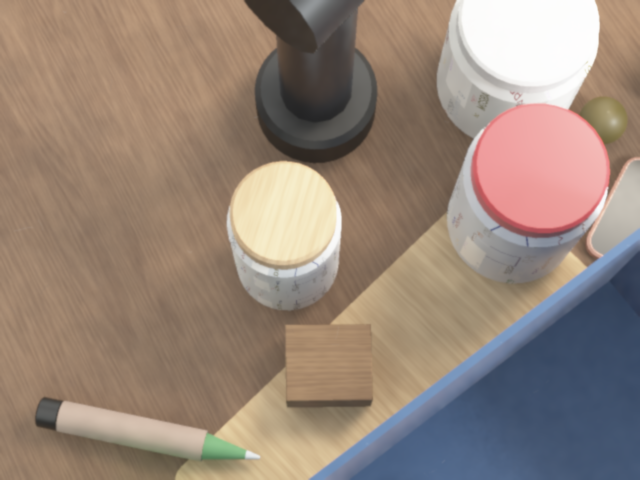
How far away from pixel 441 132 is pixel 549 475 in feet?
0.735

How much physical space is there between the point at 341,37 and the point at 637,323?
265mm

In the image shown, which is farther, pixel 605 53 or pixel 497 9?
pixel 605 53

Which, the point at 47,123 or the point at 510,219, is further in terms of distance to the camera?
the point at 47,123

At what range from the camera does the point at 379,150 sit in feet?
2.611

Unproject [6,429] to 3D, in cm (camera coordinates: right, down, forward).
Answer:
(-18.8, 11.4, 74.9)

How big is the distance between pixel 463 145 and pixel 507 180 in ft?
0.425

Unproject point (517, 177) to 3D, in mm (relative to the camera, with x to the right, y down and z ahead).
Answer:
(106, -34, 671)

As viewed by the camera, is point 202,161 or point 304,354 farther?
point 202,161

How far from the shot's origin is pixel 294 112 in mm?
760

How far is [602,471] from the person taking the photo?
0.741 m

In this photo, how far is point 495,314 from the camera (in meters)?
0.767

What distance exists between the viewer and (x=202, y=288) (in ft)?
2.533

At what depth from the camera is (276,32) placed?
24.90 inches

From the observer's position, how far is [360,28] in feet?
2.683

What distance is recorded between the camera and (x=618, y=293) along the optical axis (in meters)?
0.769

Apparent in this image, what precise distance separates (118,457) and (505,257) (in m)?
0.258
